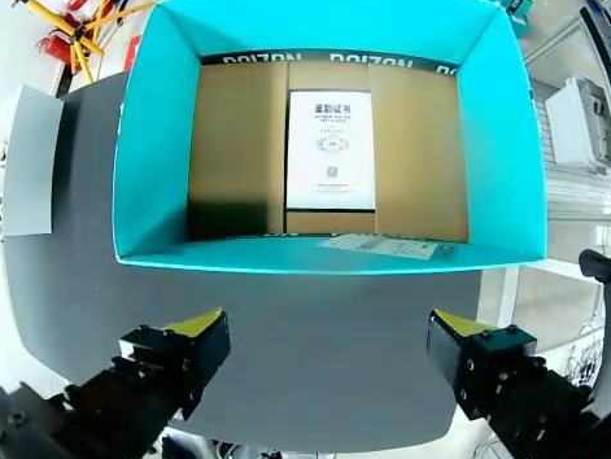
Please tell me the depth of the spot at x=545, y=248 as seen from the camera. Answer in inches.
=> about 6.9 in
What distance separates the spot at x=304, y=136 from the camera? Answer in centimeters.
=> about 34.5 cm
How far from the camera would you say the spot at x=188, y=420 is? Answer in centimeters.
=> about 38.4 cm
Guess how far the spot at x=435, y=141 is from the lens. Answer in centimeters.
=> about 32.7 cm
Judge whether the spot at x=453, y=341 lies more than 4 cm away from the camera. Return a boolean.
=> true
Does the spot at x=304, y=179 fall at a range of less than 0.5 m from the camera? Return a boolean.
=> true
